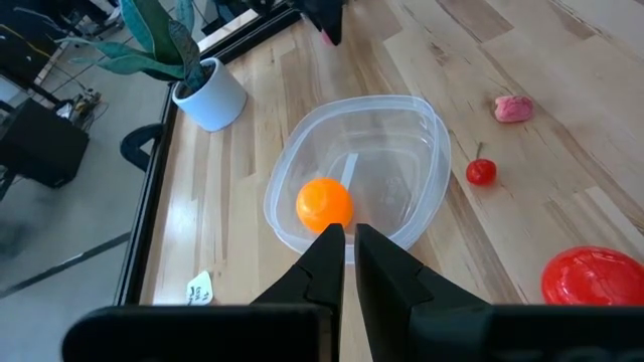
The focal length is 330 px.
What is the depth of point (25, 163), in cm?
277.1
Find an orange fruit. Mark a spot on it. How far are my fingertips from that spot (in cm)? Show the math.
Where the fingertips would meet: pixel (354, 241), depth ~ 11.0 cm
Orange fruit: pixel (324, 204), depth ~ 29.5 cm
Forward = object depth - fingertip depth = 29.5 - 11.0 = 18.5 cm
Right of the fingertips ~ -1.0 cm
Down from the fingertips ~ -0.1 cm
Total distance = sqrt(forward**2 + right**2 + down**2) = sqrt(18.5**2 + (-1.0)**2 + (-0.1)**2) = 18.5 cm
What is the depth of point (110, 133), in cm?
316.9
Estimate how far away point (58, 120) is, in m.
3.108
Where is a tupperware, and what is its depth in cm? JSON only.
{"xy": [423, 111], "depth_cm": 35.1}
